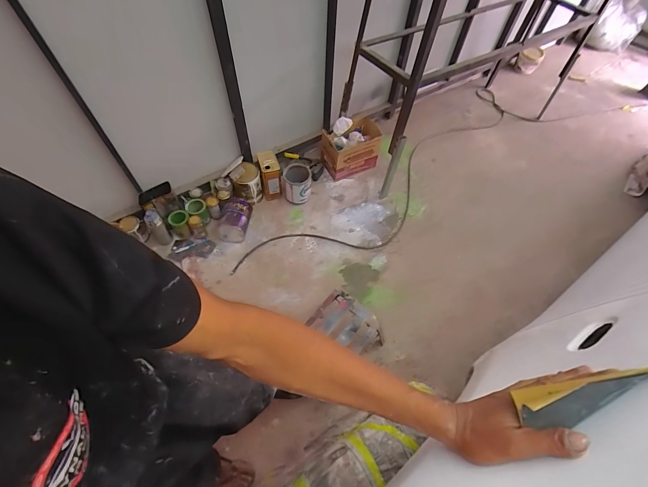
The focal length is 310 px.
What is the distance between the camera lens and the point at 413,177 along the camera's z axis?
2.09 meters

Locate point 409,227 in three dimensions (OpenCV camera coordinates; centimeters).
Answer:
(51.7, -9.9, 189.1)

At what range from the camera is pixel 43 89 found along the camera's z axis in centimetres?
105.3

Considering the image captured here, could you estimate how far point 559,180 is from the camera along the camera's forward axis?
2093 mm

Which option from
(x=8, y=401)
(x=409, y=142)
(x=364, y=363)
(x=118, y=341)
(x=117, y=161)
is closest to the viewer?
(x=8, y=401)

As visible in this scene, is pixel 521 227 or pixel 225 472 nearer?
pixel 225 472

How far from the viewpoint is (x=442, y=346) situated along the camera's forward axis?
1.60 m

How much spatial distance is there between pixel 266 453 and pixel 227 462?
16.8 centimetres

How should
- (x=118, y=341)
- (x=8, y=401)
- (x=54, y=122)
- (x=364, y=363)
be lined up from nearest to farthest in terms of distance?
(x=8, y=401), (x=118, y=341), (x=364, y=363), (x=54, y=122)

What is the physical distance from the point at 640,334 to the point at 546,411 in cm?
19.0

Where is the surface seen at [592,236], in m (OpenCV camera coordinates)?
(1.788, -0.044, 2.086)

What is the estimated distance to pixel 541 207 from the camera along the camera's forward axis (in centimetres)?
207.0

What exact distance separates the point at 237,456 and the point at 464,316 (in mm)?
1265

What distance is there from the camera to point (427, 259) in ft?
5.79

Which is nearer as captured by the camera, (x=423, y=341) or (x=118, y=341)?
(x=118, y=341)

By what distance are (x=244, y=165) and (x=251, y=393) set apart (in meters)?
1.30

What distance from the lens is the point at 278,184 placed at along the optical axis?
1886 mm

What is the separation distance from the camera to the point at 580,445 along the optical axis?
0.29 metres

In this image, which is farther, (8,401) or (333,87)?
(333,87)

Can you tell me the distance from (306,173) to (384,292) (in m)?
0.82

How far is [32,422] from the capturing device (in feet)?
0.65

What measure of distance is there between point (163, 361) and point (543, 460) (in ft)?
1.99

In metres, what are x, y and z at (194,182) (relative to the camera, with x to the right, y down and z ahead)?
(-0.753, -0.355, 1.823)
